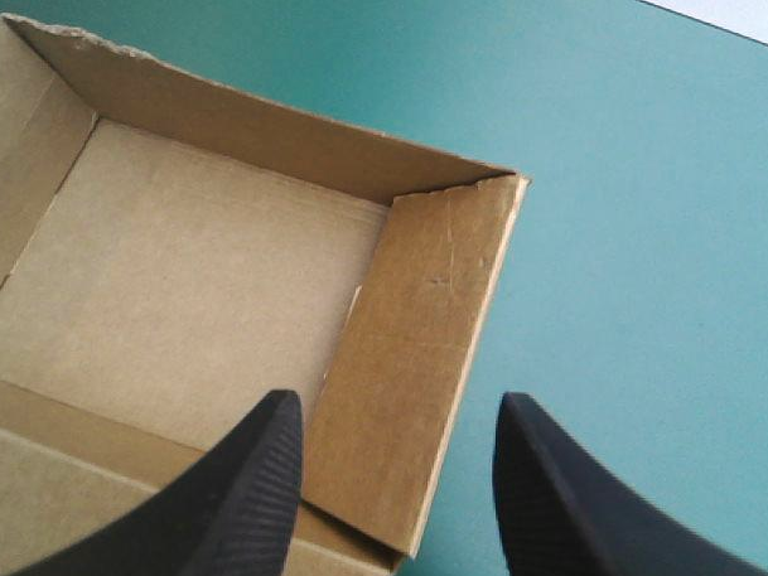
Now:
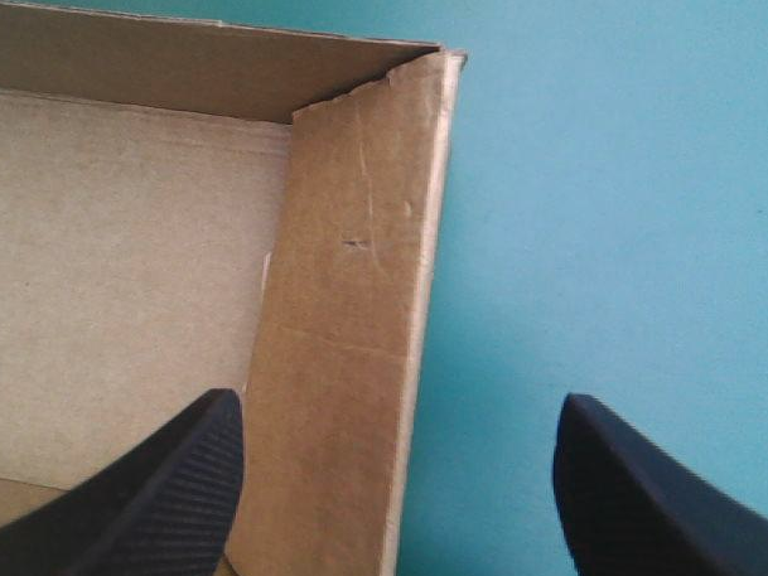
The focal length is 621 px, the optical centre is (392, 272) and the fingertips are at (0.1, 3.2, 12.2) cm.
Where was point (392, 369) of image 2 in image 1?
[457, 355]
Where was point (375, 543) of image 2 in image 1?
[429, 458]
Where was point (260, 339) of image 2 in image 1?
[344, 342]
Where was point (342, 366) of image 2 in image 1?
[416, 355]
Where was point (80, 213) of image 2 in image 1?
[216, 237]
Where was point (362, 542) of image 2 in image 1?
[419, 458]
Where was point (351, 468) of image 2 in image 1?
[416, 416]
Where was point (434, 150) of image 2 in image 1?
[505, 230]
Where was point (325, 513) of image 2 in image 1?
[391, 446]
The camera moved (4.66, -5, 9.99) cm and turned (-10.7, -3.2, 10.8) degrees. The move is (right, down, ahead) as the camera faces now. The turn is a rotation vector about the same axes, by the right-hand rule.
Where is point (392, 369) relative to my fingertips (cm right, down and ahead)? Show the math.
Match in image 1: (457, 355)
Lens distortion: small
Corrected for the turn = (457, 355) rotated by (10.7, 3.2, -10.8) degrees = (495, 222)
Shift in y = 222 - 369 = -147 px
Pixels from centre = 222 - 272 = -50 px
Depth = (focal length × move down - pixels from centre × move ahead) / shift = (621 × (-5) - (-50) × 9.99) / (-147) = (-3105 - (-499.5)) / (-147) = -2605.5 / (-147) = 17.7 cm
Right of the camera = (x - centre x) × depth / focal length = (392 - 392) × 17.7 / 621 = 0.0 cm
Down from the camera = (y - centre y) × depth / focal length = (369 - 272) × 17.7 / 621 = 2.8 cm
From the fingertips = (right, down, depth) - fingertips = (0.0, 2.8, 17.7) - (0.1, 3.2, 12.2) = (-0.1, -0.4, 5.5) cm
Would closing now pinch that exact spot? no
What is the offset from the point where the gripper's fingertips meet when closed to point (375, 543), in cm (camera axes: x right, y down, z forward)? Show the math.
Match in image 1: (429, 458)
Lens distortion: small
Corrected for the turn = (429, 458) rotated by (10.7, 3.2, -10.8) degrees = (484, 325)
Shift in y = 325 - 543 = -218 px
Pixels from centre = 325 - 272 = 53 px
Depth = (focal length × move down - pixels from centre × move ahead) / shift = (621 × (-5) - 53 × 9.99) / (-218) = (-3105 - 529.47) / (-218) = -3634.47 / (-218) = 16.7 cm
Right of the camera = (x - centre x) × depth / focal length = (375 - 392) × 16.7 / 621 = -0.5 cm
Down from the camera = (y - centre y) × depth / focal length = (543 - 272) × 16.7 / 621 = 7.3 cm
From the fingertips = (right, down, depth) - fingertips = (-0.5, 7.3, 16.7) - (0.1, 3.2, 12.2) = (-0.6, 4.1, 4.5) cm
Would closing now pinch that exact spot? no
